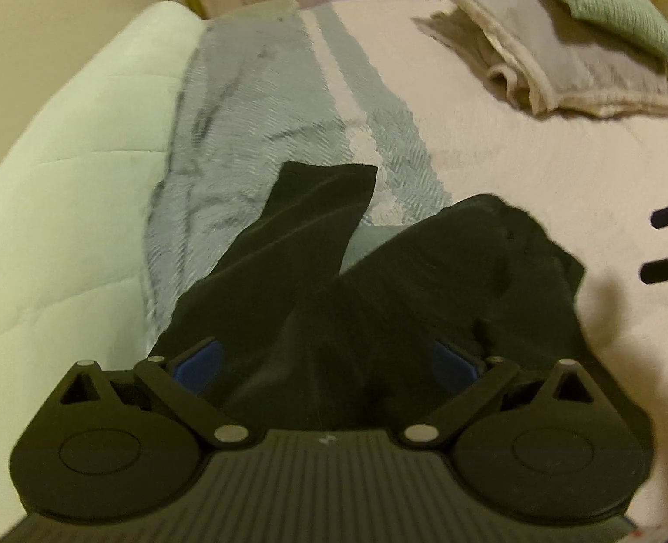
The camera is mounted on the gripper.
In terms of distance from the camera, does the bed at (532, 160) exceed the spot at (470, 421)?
Yep
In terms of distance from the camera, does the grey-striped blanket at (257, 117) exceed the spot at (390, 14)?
Nope
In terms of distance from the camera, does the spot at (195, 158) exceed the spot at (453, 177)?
Yep
